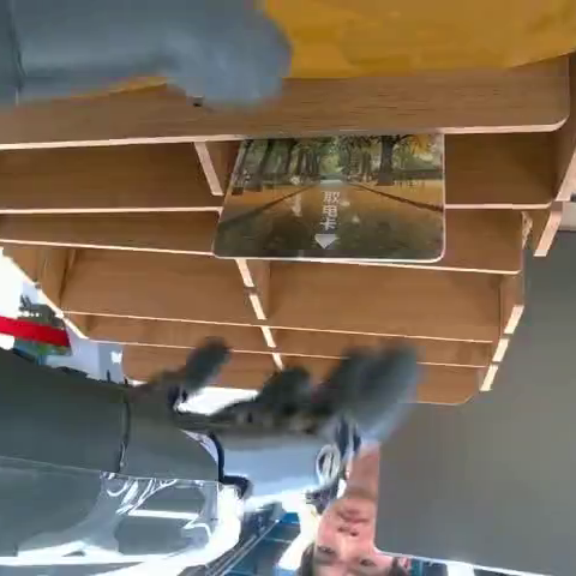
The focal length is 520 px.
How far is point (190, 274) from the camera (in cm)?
23.4
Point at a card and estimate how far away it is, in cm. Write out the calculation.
Location: (335, 197)
Endpoints: (226, 198), (443, 198)
Size in pixels = 443 - 226 = 217 px
Real size ≈ 5.4 cm
Depth = focal length × real size / size in pixels = 520 × 5.4 / 217 = 12.9 cm
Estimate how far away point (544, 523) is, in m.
0.28
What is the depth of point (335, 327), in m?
0.21
